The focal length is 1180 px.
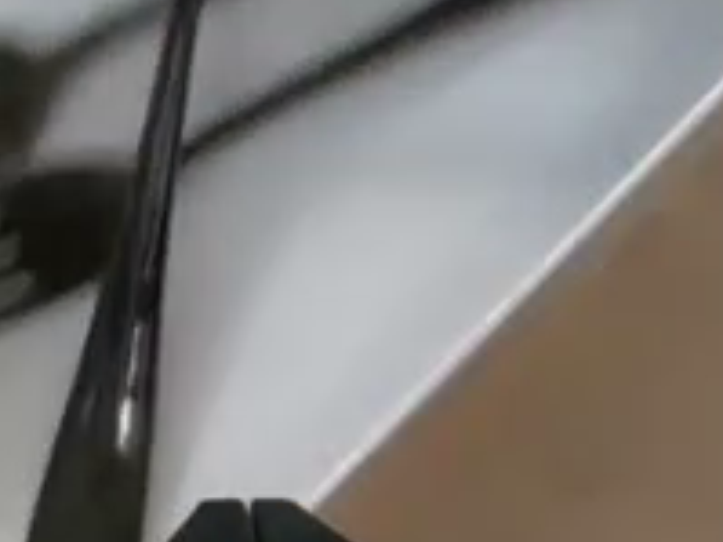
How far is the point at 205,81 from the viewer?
0.648 ft

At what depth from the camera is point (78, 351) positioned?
19.1 cm

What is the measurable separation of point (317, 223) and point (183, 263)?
0.02m

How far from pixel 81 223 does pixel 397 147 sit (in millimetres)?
53

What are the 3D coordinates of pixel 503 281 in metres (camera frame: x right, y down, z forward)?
(0.021, 0.002, 0.192)

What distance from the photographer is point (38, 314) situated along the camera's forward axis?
0.630 feet

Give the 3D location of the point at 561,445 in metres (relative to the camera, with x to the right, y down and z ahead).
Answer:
(0.030, 0.027, 0.190)

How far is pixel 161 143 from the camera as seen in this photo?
19.2 cm

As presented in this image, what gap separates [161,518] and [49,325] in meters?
0.04

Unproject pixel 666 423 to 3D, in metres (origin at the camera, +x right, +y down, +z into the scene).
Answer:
(0.045, 0.024, 0.189)

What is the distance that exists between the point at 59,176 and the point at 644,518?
0.352ft

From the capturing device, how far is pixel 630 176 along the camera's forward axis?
7.33 inches

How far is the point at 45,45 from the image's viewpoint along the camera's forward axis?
0.20 meters

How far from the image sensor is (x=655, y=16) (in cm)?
19.6

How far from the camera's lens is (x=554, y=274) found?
0.629ft

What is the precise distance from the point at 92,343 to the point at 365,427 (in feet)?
0.15

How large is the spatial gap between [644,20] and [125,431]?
10.3 centimetres

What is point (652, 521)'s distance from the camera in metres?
0.19
